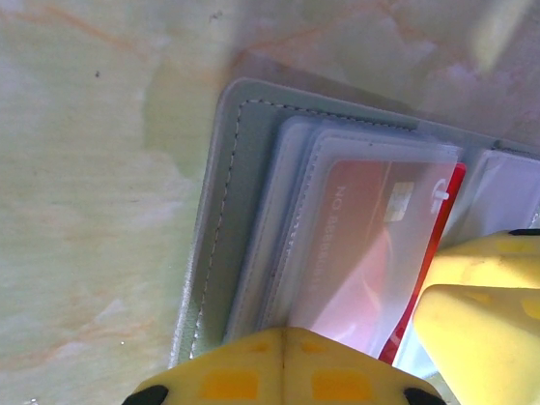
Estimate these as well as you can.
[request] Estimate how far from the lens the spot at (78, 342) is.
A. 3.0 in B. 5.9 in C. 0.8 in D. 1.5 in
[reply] A.
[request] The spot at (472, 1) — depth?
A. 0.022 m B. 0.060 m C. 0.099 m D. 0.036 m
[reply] C.
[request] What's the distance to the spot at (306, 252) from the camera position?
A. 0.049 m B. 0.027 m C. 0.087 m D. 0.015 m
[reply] C.
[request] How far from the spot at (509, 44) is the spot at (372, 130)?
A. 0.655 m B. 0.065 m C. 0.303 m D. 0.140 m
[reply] B.
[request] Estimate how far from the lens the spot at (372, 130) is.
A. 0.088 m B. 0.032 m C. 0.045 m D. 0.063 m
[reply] A.
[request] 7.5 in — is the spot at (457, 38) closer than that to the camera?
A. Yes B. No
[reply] A.
